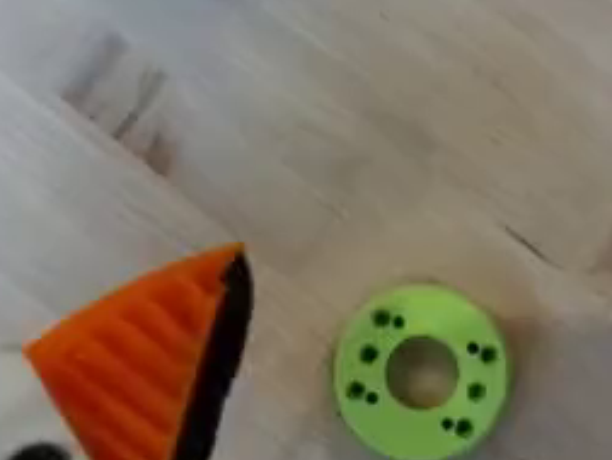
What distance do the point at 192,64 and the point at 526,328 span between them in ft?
0.757

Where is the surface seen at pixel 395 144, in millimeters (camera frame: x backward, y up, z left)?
(-477, 47, -49)

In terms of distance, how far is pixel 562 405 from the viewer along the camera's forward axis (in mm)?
447

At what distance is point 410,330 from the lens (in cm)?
44.4

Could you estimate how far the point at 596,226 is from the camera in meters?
0.457

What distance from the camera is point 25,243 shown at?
495mm

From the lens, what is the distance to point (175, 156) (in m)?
0.492

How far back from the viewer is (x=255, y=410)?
46.7 centimetres

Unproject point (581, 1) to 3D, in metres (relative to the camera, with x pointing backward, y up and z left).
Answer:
(-0.475, 0.127, -0.152)

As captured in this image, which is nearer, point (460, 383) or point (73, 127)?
point (460, 383)

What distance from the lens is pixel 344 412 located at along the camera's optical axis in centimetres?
44.3

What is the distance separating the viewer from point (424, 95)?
47.9cm

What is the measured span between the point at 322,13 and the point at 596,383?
0.249 m

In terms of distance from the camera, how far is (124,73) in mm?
501

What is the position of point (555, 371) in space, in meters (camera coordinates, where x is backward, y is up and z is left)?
(-0.450, -0.074, -0.130)

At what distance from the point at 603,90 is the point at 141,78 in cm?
25.2

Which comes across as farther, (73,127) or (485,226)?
(73,127)

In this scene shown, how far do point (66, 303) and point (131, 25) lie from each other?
0.511 feet

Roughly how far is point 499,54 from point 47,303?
0.908 feet

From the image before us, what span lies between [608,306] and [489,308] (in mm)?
63
